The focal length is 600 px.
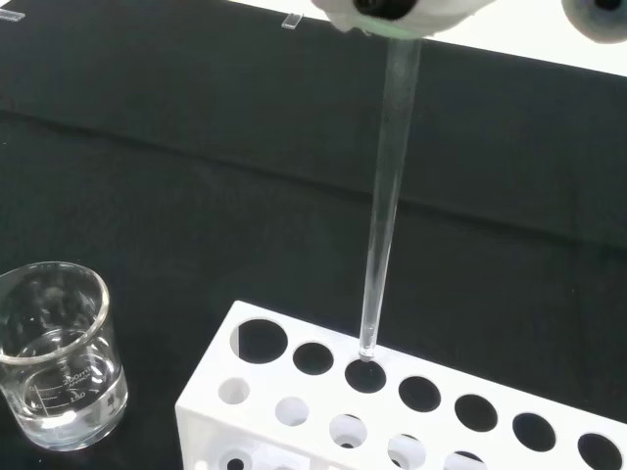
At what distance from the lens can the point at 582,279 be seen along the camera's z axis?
19.70 inches

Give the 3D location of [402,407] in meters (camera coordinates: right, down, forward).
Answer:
(0.043, 0.086, 0.301)

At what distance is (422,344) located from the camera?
0.438 m

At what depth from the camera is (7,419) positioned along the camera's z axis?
0.370m

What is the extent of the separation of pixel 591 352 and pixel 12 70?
2.070 feet

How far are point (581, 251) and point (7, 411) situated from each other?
0.458m

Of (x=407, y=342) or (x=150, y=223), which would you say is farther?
(x=150, y=223)

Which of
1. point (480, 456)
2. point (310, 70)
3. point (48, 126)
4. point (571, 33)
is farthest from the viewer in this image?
point (571, 33)

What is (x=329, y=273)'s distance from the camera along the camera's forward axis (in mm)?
480

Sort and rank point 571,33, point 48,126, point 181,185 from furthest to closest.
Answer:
point 571,33 → point 48,126 → point 181,185

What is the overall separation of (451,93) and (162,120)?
33.1 centimetres

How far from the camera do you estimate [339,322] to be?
44.5 cm

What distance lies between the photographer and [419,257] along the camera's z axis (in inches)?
19.78

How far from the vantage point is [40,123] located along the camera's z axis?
59.1 centimetres

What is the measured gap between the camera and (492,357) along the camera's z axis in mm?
434

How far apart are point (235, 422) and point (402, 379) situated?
3.49 inches

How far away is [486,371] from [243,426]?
20.8cm

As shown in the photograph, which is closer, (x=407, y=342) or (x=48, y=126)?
(x=407, y=342)

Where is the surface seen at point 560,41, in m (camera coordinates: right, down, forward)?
(0.318, -0.254, 0.786)

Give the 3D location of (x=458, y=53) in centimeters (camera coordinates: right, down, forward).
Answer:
(18.4, -23.6, 77.7)

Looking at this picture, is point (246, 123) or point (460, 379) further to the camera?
point (246, 123)

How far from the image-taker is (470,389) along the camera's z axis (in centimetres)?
31.3

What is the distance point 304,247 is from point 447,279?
0.120 meters
